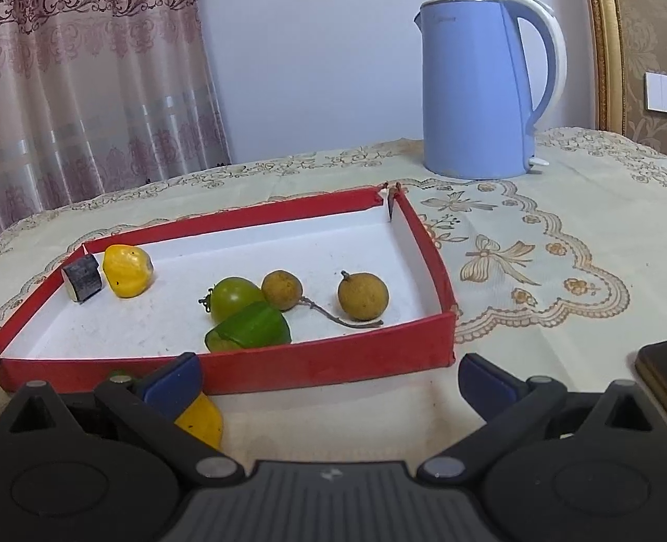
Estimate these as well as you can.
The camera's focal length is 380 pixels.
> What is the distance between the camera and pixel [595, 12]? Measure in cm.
Maybe 56.0 cm.
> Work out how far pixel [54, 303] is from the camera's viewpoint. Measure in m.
Roughly 0.281 m.
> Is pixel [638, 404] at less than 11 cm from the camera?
Yes.
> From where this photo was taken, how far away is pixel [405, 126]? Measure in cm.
About 110.5 cm.
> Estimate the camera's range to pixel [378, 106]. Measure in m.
Maybe 1.101 m.
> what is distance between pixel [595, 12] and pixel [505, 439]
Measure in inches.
That's roughly 37.3 in.
